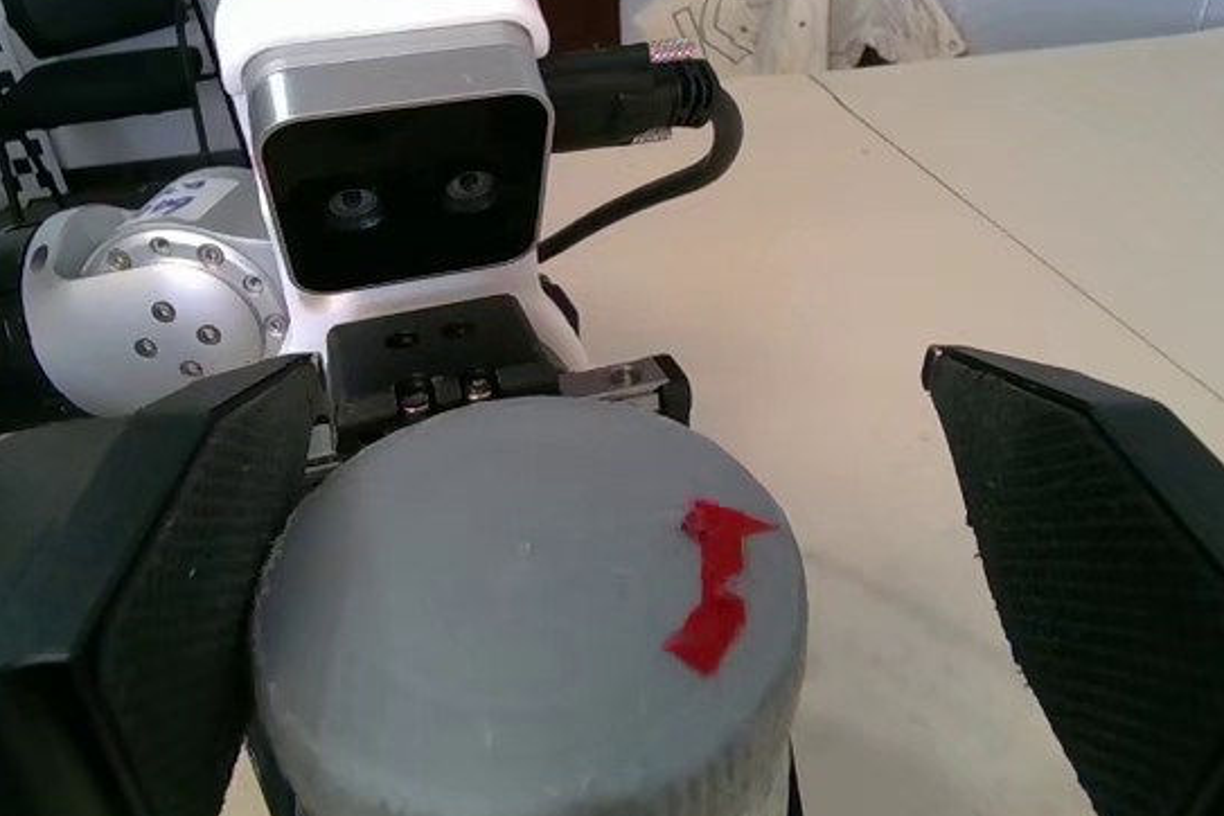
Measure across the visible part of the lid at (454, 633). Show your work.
True span ≈ 4.5 cm
Endpoints: (255, 633), (808, 633)
Apparent span = 808 − 255 = 553 px
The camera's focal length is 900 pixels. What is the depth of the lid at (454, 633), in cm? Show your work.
Distance = focal length × true span ÷ apparent span = 900 × 4.5 ÷ 553 = 7.3 cm
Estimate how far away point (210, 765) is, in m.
0.066
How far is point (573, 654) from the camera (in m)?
0.068
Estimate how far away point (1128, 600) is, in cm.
6.7
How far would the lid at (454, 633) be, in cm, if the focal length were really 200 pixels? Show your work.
Distance = focal length × true span ÷ apparent span = 200 × 4.5 ÷ 553 = 1.6 cm
